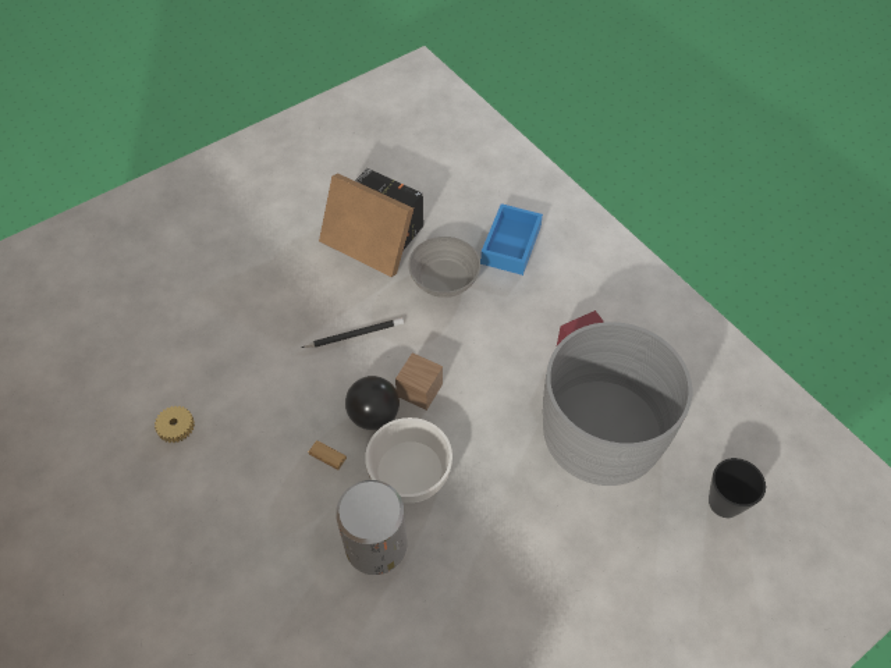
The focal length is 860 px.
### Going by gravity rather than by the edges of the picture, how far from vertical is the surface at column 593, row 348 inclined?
Approximately 3 degrees

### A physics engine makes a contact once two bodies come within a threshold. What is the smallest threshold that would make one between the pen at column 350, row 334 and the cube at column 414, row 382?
Approximately 7.5 cm

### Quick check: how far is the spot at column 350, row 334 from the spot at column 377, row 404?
Approximately 15.7 cm

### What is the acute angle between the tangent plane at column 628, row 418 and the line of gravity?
Approximately 90 degrees

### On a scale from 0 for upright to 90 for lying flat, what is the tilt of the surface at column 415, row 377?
Approximately 89 degrees

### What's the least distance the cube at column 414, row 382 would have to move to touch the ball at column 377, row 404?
Approximately 0.7 cm

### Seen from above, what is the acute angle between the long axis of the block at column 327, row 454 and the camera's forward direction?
Approximately 61 degrees

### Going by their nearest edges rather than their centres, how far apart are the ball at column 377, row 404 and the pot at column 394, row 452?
Approximately 0.5 cm

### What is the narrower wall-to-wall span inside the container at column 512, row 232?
Approximately 5.4 cm

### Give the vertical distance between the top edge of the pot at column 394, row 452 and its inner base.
Approximately 4.0 cm

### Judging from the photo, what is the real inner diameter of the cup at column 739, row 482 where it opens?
Approximately 5.6 cm

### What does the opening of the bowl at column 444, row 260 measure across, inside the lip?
Approximately 9.7 cm

